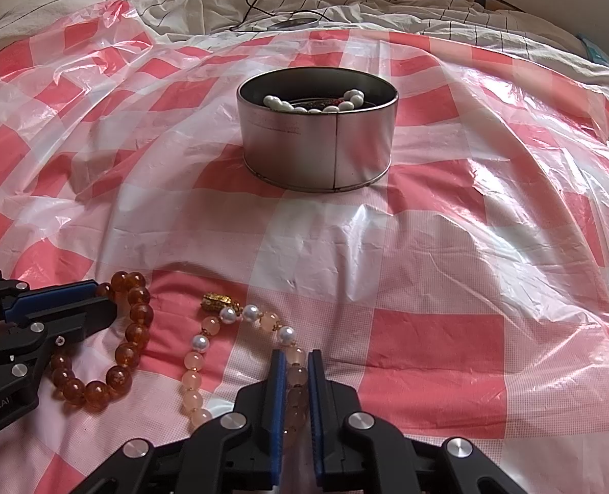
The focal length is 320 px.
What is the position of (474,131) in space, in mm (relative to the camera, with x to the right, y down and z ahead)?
(120, -86, 189)

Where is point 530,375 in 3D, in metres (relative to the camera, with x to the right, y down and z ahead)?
(0.080, 0.042, 0.082)

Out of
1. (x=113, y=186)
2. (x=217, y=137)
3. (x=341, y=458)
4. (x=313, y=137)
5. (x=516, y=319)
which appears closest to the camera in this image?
(x=341, y=458)

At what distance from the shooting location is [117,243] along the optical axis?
0.521 ft

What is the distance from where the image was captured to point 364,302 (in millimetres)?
123

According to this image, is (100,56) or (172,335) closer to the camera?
(172,335)

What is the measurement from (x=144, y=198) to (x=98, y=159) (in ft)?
0.366

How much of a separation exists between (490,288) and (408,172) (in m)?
0.090

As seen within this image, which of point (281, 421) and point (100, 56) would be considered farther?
point (100, 56)

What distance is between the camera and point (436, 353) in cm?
10.3

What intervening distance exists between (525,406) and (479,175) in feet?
0.436

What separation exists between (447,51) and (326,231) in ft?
1.183

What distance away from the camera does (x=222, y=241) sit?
14.8cm

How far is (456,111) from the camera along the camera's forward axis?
20.8 cm

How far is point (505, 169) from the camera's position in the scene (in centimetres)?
16.0

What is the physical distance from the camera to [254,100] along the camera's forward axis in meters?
0.191

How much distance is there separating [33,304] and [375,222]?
0.175 metres

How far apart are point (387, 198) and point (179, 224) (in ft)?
0.364

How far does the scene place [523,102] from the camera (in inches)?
10.60

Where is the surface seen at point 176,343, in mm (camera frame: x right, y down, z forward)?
(-55, 40, 122)

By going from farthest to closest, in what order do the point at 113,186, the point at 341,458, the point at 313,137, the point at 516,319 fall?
1. the point at 113,186
2. the point at 313,137
3. the point at 516,319
4. the point at 341,458

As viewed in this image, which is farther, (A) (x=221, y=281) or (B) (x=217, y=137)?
(B) (x=217, y=137)

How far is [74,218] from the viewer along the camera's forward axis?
18.7 centimetres
